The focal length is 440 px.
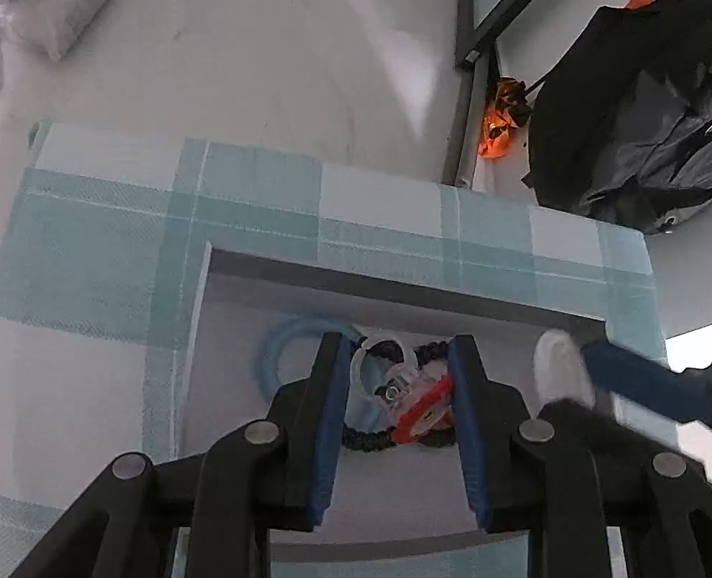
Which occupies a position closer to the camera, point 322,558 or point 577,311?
point 322,558

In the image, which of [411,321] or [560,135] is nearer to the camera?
[411,321]

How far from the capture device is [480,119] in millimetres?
821

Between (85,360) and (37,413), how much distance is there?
0.033 m

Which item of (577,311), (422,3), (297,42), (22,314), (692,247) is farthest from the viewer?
(422,3)

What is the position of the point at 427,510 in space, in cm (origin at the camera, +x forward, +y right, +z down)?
(19.3, 3.2, 10.7)

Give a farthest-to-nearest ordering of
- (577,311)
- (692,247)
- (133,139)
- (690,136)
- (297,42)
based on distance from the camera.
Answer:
1. (297,42)
2. (692,247)
3. (690,136)
4. (577,311)
5. (133,139)

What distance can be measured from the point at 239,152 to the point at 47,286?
113 millimetres

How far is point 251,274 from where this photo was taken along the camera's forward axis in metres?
0.149

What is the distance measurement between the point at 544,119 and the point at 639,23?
18.8 centimetres

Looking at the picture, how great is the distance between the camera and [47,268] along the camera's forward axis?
6.23 inches

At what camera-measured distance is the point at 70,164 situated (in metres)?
0.172

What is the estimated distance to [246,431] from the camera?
3.27 inches

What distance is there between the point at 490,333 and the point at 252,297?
0.115m

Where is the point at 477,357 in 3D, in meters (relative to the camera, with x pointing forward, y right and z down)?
(0.108, 0.030, 0.018)

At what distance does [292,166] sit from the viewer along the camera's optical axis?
0.218 metres

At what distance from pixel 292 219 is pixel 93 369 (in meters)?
0.116

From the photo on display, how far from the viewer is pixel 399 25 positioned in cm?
93.7

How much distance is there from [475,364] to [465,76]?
39.82 inches

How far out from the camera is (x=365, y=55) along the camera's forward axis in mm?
862

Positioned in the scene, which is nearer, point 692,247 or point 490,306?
point 490,306

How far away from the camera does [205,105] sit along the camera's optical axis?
0.686 metres

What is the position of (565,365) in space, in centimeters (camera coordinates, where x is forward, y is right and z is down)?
(13.2, 6.8, 2.6)
